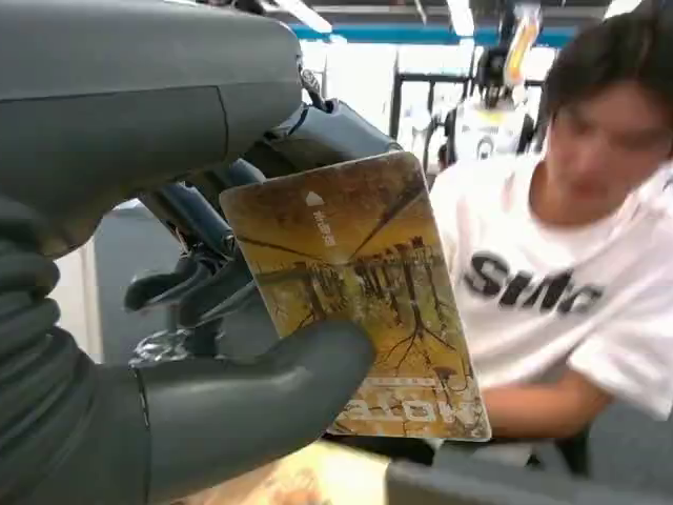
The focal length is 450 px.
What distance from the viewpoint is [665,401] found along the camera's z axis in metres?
0.587

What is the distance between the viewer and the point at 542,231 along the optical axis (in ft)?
2.144

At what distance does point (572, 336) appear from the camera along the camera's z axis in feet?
2.171

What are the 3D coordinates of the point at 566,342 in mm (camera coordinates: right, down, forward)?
(355, 139, 667)

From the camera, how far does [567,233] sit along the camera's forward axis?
640 mm

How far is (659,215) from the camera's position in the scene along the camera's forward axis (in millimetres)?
593

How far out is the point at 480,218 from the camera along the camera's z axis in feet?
2.285

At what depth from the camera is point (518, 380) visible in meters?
0.710

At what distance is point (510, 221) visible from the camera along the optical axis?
2.218 ft

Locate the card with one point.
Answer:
(360,289)
